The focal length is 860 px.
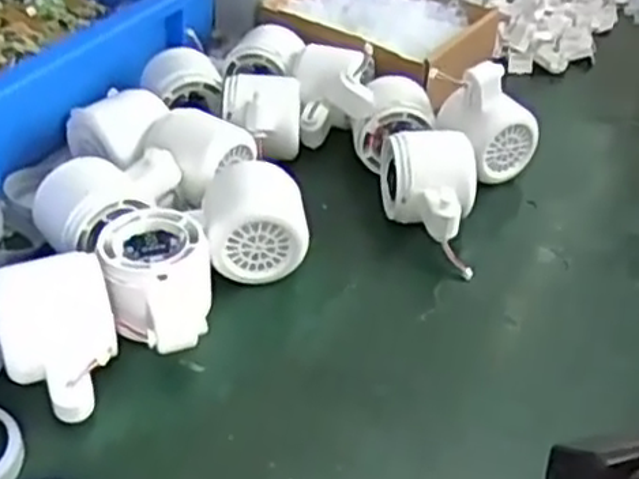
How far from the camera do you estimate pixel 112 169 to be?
518 millimetres

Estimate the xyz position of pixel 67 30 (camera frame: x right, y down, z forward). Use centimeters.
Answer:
(-21.9, -18.3, 75.7)

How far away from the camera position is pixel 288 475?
0.406m

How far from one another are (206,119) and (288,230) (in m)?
0.116

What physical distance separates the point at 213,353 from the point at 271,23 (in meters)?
0.327

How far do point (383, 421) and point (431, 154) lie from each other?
182 millimetres

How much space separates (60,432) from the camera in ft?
1.382

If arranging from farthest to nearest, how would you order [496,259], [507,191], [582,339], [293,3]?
1. [293,3]
2. [507,191]
3. [496,259]
4. [582,339]

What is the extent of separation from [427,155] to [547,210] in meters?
0.106

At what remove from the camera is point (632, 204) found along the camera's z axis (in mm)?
595

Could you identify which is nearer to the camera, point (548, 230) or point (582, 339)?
point (582, 339)

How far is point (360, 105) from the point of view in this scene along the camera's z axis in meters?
0.581

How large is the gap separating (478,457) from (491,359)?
6.2cm

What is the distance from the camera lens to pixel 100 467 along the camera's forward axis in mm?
408

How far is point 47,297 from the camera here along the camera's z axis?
16.92 inches

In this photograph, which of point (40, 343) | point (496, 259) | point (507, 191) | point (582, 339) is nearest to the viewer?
point (40, 343)

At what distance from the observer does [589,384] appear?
45.5cm

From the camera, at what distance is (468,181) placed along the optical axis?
53.5cm

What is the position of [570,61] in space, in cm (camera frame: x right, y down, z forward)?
(23.1, -16.4, 77.2)

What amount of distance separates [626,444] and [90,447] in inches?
9.74

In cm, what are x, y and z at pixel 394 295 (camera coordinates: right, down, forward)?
(4.5, 3.3, 50.7)

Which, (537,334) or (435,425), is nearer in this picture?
(435,425)
